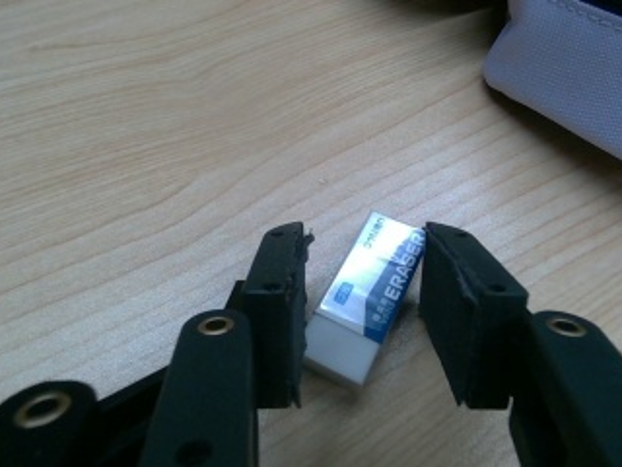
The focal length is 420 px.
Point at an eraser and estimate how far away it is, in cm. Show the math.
Location: (354, 314)
Opposite edges: (326, 374), (397, 222)
Size in the image = √((397 − 326)² + (374 − 222)²) = 168 px
True size ≈ 3.8 cm
Distance from the camera = focal length × true size ÷ size in the image = 420 × 3.8 ÷ 168 = 9.5 cm
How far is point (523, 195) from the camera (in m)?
0.132
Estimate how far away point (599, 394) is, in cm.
5.2
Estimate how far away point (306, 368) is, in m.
0.104
